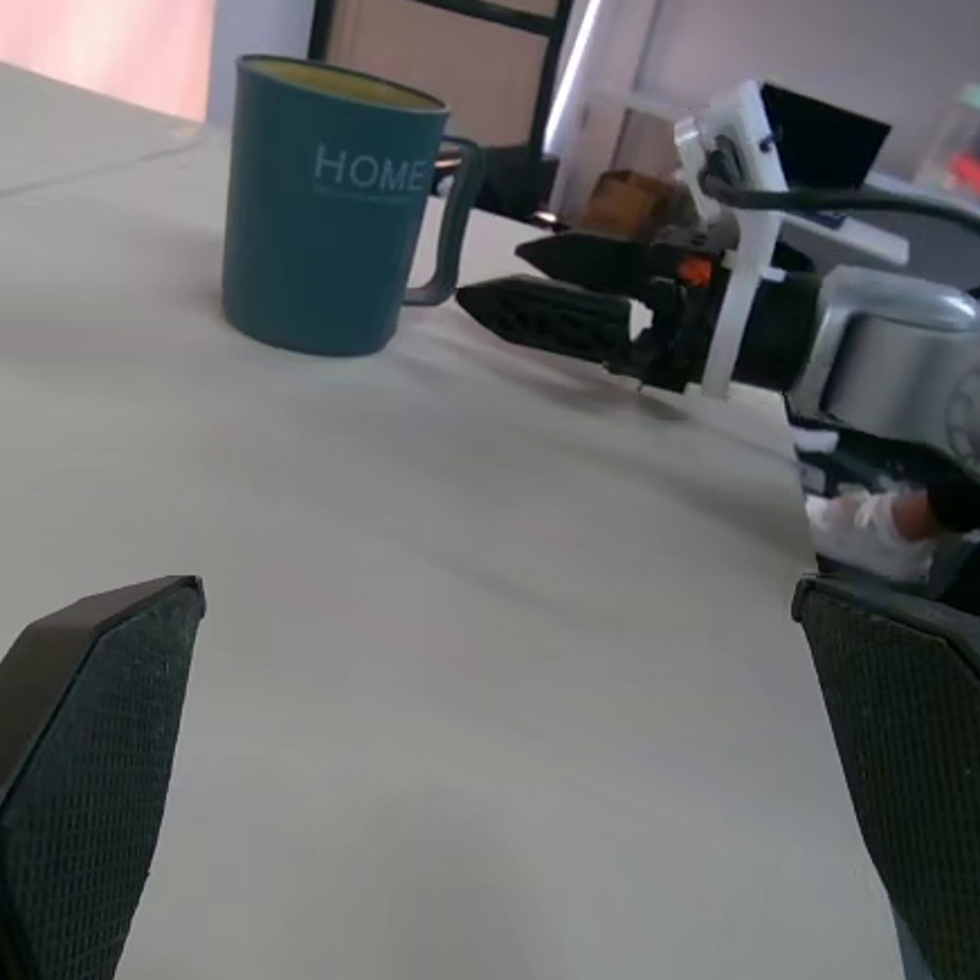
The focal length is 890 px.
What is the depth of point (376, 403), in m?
0.332
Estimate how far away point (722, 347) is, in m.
0.346
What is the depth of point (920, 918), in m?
0.075
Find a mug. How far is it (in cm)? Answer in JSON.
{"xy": [336, 147], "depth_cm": 30.6}
